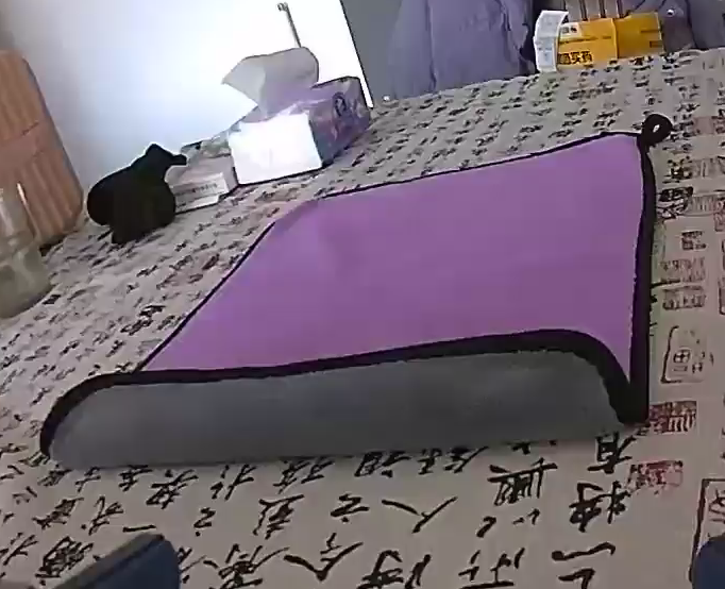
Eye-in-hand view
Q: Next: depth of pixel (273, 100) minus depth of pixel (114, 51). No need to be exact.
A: -281cm.
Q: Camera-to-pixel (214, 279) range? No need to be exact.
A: 59cm.
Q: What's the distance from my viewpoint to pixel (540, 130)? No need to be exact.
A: 67cm.
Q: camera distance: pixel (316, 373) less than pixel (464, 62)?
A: Yep.
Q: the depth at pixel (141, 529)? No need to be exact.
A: 33cm.
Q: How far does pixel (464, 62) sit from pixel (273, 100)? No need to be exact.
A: 60cm.
